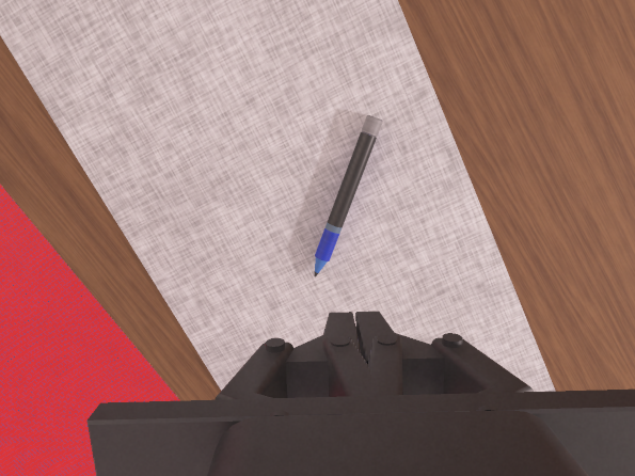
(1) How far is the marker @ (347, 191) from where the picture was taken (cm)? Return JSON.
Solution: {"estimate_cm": 34.3}
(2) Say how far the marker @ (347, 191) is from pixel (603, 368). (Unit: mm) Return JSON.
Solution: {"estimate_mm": 271}
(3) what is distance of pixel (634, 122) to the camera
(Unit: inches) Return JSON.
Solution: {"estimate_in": 13.5}
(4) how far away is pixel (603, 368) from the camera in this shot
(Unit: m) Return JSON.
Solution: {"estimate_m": 0.397}
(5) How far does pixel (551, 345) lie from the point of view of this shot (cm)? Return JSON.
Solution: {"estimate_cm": 39.1}
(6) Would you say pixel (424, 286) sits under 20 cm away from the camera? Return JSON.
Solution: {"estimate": false}
